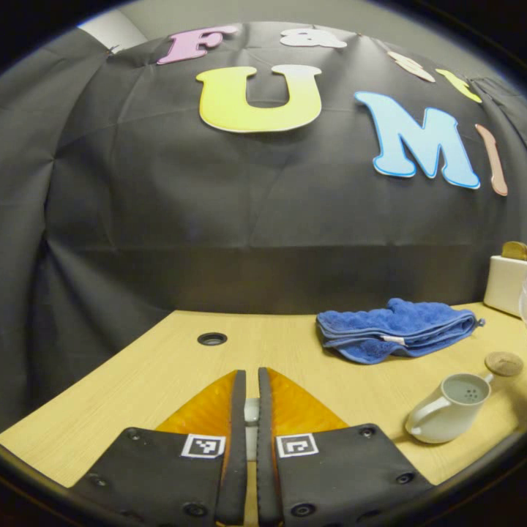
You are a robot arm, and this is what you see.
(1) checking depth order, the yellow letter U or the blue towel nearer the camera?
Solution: The blue towel.
